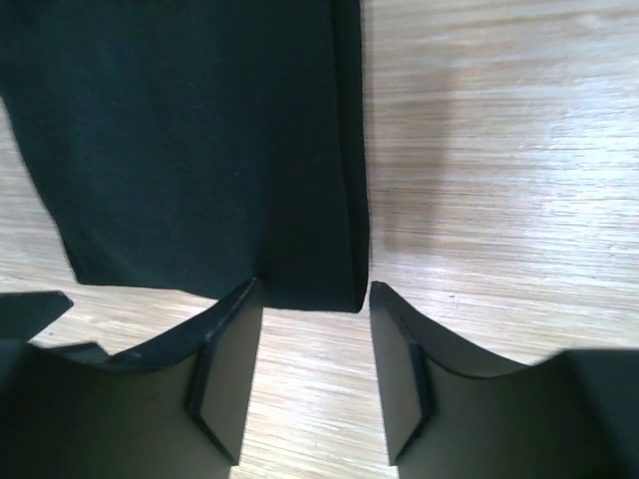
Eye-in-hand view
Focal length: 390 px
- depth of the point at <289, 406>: 0.24 m
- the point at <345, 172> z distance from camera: 0.15 m
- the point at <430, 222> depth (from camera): 0.16 m
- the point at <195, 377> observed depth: 0.07 m
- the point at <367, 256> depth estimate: 0.17 m
